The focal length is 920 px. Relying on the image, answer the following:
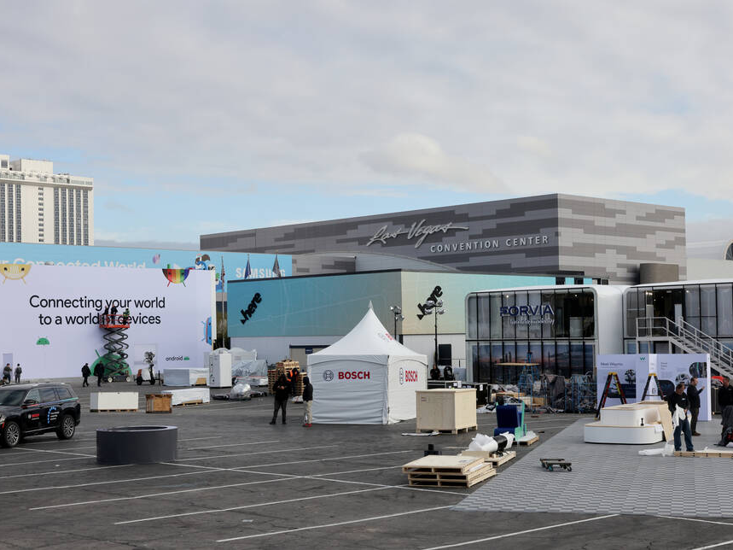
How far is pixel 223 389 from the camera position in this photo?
60.3m

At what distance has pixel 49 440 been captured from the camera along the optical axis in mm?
27250

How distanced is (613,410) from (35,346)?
2043 inches

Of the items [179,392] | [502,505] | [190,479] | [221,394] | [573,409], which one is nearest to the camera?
[502,505]

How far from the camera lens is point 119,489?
17.3 meters

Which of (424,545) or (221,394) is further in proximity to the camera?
(221,394)

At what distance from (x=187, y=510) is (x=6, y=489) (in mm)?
4585

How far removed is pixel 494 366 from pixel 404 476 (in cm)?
3205

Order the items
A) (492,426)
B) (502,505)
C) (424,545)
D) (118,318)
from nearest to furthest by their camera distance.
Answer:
(424,545), (502,505), (492,426), (118,318)

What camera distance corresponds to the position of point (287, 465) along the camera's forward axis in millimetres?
20795

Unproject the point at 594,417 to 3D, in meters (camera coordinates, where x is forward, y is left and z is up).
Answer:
(34.13, -8.50, -5.30)

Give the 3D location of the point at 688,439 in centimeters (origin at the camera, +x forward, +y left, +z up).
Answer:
(2095, -738, -377)

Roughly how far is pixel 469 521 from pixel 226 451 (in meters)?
11.3

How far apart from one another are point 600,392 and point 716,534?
21815 millimetres

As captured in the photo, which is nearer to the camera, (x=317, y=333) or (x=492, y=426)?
(x=492, y=426)

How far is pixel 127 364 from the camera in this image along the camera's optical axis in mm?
70369

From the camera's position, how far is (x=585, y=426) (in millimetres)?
24404

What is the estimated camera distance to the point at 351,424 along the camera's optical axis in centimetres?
3221

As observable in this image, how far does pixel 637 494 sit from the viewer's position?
1573 centimetres

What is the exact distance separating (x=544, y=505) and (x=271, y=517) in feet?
14.5

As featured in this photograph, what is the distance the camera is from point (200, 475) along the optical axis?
757 inches

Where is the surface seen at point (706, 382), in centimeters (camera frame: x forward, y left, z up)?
(3127, -1167, -367)

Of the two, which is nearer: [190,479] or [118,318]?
[190,479]
